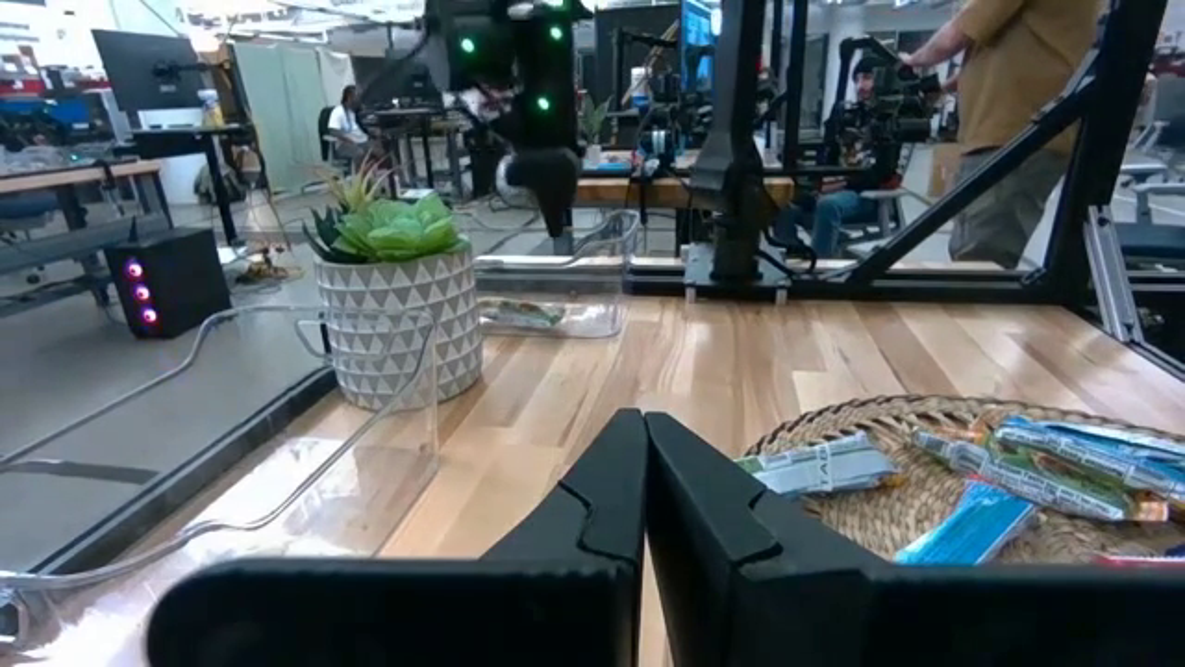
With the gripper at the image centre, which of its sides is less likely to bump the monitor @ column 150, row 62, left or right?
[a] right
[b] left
a
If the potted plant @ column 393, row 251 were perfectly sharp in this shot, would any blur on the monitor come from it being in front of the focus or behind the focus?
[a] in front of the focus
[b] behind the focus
b
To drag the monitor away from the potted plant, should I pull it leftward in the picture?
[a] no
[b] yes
b
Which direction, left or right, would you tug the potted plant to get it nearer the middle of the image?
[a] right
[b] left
a
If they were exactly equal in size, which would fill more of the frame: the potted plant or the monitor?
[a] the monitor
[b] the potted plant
b
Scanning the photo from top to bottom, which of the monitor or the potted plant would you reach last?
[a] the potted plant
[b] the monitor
a
